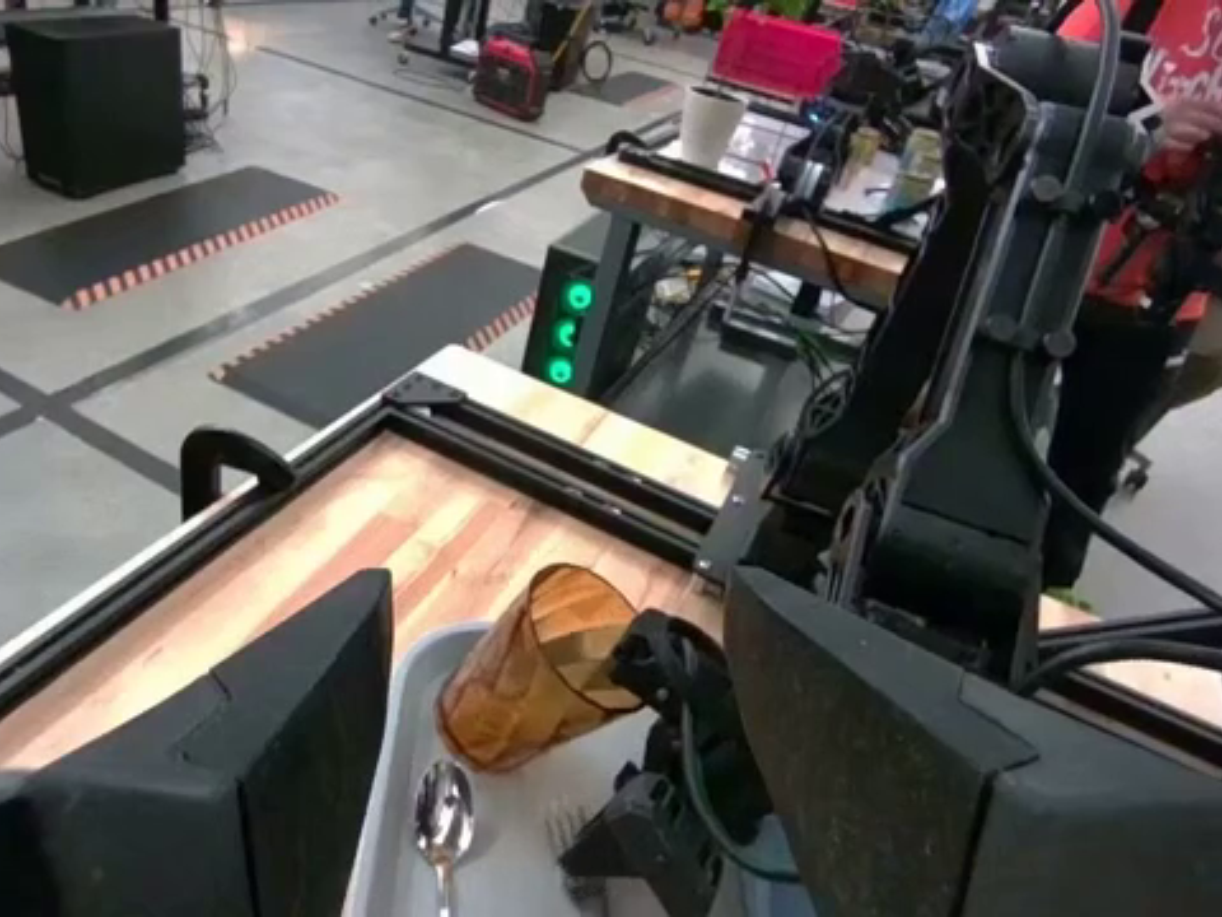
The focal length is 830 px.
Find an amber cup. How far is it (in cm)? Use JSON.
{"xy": [530, 691], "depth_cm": 43.2}
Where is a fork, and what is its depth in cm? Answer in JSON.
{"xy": [566, 816], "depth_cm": 48.8}
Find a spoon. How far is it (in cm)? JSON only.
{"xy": [446, 790], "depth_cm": 48.6}
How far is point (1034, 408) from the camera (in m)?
0.343
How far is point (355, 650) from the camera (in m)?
0.083
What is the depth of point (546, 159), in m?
4.773
